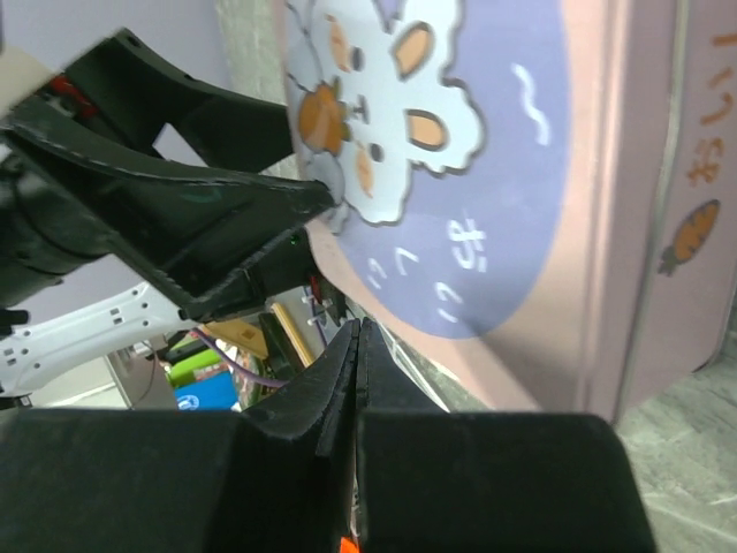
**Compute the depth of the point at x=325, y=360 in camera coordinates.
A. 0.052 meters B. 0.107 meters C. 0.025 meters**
B. 0.107 meters

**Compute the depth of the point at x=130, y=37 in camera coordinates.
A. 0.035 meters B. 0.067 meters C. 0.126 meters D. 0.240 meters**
D. 0.240 meters

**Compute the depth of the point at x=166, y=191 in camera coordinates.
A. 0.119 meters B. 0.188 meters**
B. 0.188 meters

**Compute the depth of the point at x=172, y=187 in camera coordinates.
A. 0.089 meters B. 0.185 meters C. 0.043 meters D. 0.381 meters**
B. 0.185 meters

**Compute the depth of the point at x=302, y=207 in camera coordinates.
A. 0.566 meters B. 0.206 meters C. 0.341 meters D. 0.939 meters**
B. 0.206 meters

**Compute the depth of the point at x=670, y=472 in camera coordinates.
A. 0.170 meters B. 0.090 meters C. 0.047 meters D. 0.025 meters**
A. 0.170 meters

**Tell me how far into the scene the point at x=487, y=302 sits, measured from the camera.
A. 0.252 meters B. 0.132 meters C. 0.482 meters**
B. 0.132 meters

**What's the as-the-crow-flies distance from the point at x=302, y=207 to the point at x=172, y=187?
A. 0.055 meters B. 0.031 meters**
A. 0.055 meters

